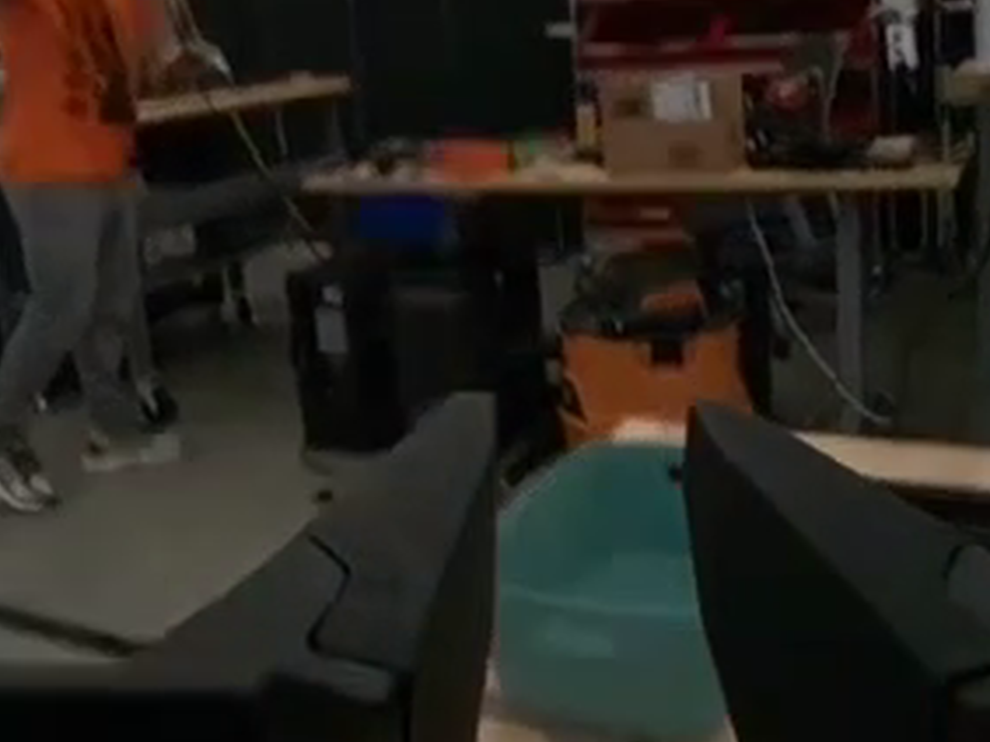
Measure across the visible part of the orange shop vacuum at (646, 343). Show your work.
Physical size ≈ 45.0 cm
Endpoints: (560, 353), (741, 333)
Size in the image = √((741 − 560)² + (353 − 333)²) = 182 px
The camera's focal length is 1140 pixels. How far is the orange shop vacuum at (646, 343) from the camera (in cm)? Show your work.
Depth = focal length × physical size / size in the image = 1140 × 45.0 / 182 = 281.9 cm
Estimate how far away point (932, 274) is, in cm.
368.9
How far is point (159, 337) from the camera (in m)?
4.634
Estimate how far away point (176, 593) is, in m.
2.545
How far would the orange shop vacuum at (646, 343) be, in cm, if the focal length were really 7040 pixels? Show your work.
Depth = focal length × physical size / size in the image = 7040 × 45.0 / 182 = 1740.7 cm
